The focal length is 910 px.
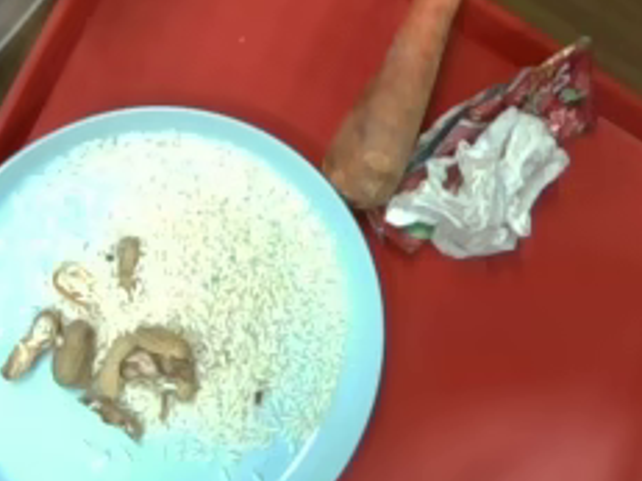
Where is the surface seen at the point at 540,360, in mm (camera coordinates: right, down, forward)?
(108, 58, 446)

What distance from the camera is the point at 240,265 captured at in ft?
1.26

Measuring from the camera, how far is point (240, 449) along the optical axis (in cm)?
38.5

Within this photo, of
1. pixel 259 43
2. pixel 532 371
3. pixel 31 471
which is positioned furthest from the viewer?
pixel 532 371

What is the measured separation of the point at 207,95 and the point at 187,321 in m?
0.10

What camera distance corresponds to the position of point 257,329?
0.39 m

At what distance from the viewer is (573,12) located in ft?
1.51

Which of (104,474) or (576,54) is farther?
(576,54)

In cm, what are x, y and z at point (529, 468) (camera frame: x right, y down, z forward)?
(10.1, 10.9, 44.1)

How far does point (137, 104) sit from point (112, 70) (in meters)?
0.02

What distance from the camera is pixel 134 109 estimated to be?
1.178 ft

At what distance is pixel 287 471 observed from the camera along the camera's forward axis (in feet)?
1.28

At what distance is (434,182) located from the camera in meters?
0.39

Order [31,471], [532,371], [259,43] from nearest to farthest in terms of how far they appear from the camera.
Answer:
[31,471]
[259,43]
[532,371]

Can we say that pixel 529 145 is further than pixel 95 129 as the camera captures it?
Yes

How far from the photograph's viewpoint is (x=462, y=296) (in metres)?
0.43

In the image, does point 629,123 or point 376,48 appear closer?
point 376,48

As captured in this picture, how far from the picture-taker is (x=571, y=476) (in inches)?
17.71

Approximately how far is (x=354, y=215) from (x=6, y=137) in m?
0.15

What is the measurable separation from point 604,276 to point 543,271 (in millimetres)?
38

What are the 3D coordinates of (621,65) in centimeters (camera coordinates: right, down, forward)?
(16.1, -9.4, 47.1)

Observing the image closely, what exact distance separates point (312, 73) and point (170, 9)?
69 mm
